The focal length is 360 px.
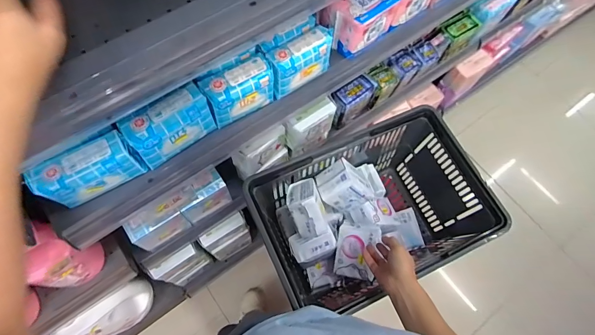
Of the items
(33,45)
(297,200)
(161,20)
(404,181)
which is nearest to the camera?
(33,45)

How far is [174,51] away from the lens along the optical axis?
15.06 inches

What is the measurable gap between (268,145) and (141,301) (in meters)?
0.657

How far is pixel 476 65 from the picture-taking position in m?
1.267

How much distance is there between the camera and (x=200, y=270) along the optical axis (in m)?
1.125

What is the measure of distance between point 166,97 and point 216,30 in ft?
0.578

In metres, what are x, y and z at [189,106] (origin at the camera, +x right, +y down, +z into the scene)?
(-0.159, -0.089, 0.522)

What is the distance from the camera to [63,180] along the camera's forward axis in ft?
1.560

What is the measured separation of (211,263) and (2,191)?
0.910m

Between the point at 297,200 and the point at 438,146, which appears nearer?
the point at 297,200

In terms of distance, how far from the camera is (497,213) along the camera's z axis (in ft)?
2.360

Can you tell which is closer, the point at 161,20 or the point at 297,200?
the point at 161,20

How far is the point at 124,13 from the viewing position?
394 millimetres

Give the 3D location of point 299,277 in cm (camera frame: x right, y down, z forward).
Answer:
(0.4, 26.7, 86.6)

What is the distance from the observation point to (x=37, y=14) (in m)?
0.295

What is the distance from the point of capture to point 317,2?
460 mm

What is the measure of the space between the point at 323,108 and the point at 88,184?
0.481 metres

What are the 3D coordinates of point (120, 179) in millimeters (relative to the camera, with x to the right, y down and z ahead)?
(-265, 17, 534)

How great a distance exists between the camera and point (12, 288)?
28.1 cm

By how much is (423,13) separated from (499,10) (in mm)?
470

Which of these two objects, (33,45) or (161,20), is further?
(161,20)

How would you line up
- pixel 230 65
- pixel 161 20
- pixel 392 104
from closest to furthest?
1. pixel 161 20
2. pixel 230 65
3. pixel 392 104

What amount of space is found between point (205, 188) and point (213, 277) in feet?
1.795
